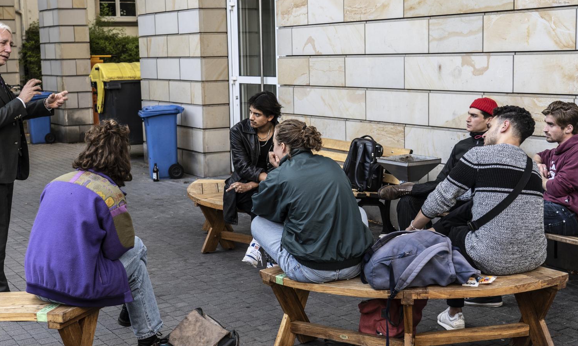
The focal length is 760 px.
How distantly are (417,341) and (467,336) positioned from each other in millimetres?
327

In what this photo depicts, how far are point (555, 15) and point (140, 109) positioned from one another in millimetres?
9218

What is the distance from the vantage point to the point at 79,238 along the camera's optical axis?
4062mm

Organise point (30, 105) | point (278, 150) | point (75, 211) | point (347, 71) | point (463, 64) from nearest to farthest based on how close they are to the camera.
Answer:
point (75, 211), point (278, 150), point (30, 105), point (463, 64), point (347, 71)

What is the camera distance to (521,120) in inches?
189

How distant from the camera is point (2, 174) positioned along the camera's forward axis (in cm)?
571

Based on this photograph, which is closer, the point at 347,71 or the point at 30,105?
the point at 30,105

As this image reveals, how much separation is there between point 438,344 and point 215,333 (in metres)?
1.34

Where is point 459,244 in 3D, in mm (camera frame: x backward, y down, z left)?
(-4749, 445, -1061)

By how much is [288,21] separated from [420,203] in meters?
3.78

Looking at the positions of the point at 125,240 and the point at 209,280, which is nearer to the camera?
the point at 125,240

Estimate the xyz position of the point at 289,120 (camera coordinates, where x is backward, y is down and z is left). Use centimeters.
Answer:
(-484, -34, -1)

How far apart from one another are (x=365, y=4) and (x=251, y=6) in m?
3.06

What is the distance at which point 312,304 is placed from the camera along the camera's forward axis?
19.1 feet

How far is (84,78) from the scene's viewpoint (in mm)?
17282

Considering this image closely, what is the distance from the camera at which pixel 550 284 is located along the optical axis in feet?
14.7

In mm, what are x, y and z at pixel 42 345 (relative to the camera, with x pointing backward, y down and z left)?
(-5047, 1161, 1655)

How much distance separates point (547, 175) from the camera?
5972 mm

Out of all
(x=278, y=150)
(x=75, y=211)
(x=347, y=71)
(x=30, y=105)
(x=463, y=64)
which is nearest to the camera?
(x=75, y=211)

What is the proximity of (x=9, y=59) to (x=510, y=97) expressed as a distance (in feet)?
73.2

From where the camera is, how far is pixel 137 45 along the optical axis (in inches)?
1026

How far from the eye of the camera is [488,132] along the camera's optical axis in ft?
16.3

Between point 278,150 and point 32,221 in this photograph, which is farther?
point 32,221
